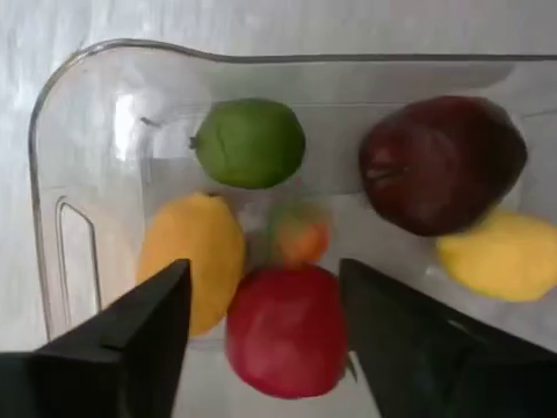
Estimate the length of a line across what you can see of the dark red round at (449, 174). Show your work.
Real size: about 6.5 cm
Edges: (404, 107), (479, 219)
Size in pixels = sqrt((479 - 404)^2 + (219 - 107)^2) = 135 px
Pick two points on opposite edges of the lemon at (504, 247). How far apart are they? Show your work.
Real size: about 4.7 cm
Edges: (488, 295), (516, 213)
Size in pixels = sqrt((516 - 488)^2 + (295 - 213)^2) = 87 px
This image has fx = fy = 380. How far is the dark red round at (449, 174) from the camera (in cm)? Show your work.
Distance = focal length * real size / size in pixels = 380 * 6.5 / 135 = 18.3 cm
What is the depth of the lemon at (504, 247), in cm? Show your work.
Distance = focal length * real size / size in pixels = 380 * 4.7 / 87 = 20.5 cm
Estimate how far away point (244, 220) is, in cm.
22.4
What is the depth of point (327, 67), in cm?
21.4
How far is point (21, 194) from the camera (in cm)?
21.5
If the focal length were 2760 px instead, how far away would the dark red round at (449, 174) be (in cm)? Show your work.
Distance = focal length * real size / size in pixels = 2760 * 6.5 / 135 = 132.9 cm
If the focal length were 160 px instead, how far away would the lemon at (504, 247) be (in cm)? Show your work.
Distance = focal length * real size / size in pixels = 160 * 4.7 / 87 = 8.6 cm
